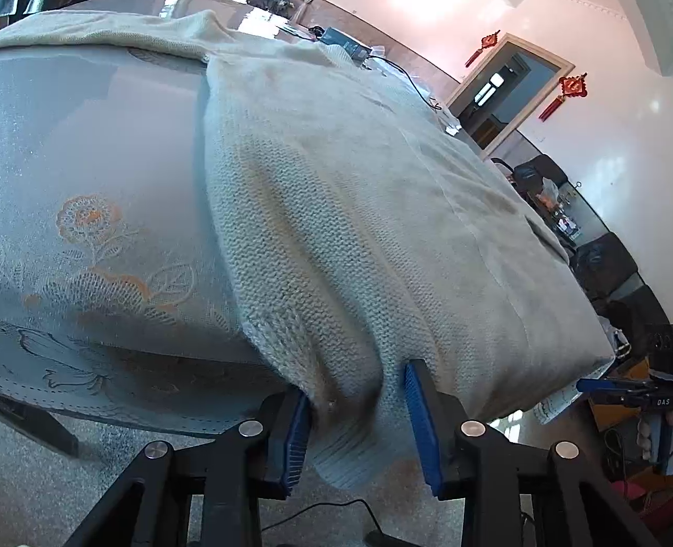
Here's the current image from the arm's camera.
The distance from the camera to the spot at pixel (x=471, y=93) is 178.2 inches.
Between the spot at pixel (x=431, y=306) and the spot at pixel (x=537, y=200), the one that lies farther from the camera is the spot at pixel (x=537, y=200).
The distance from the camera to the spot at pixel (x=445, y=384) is 4.9 inches.
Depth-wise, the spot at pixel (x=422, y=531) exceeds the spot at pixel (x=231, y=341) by 29.0 inches.
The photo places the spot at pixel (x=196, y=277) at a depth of 3.9 inches.
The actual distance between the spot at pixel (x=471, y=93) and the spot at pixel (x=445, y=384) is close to 230.0 inches.
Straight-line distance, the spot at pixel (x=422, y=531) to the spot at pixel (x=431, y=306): 45.2 inches.
